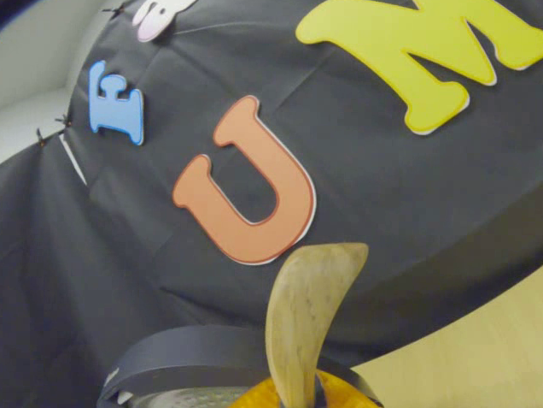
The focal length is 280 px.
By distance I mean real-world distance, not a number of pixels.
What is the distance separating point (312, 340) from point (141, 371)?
105 millimetres

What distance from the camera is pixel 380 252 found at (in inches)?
19.20

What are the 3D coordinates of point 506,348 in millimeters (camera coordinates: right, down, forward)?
(372, 230, 267)

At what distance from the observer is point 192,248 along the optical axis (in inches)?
27.66

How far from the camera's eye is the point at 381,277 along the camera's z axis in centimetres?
50.2

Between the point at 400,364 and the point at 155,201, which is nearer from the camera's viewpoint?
the point at 400,364

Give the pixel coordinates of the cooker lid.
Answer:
(174, 387)

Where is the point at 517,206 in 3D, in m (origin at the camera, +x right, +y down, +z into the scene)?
(0.414, -0.028, 0.348)

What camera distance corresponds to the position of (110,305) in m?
0.69

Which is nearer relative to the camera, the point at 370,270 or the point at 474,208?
the point at 474,208

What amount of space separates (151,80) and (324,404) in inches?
30.23

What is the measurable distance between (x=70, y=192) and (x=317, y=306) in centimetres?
105.8

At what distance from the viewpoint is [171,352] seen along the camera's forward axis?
0.419 ft

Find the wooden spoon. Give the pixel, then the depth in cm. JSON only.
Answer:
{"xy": [303, 319], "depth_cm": 8.7}

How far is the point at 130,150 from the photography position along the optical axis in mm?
722

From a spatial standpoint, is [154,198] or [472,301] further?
[154,198]

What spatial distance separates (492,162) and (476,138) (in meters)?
0.05

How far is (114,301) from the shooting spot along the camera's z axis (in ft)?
2.30

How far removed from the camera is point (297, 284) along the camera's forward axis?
0.09 meters
